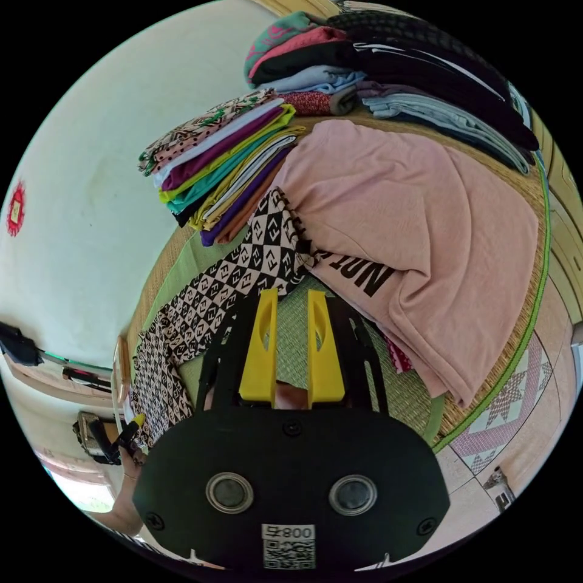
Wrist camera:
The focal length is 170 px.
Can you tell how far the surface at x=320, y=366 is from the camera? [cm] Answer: Approximately 7.0cm.
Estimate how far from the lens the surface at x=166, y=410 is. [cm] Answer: Approximately 36.3cm.
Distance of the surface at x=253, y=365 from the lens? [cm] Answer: Approximately 6.9cm.
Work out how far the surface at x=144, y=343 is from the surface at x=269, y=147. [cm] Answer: Approximately 85.7cm.
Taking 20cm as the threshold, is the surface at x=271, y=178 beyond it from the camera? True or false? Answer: True.
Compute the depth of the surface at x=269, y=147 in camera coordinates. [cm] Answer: Approximately 31.2cm.
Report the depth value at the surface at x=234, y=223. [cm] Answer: Approximately 40.2cm.
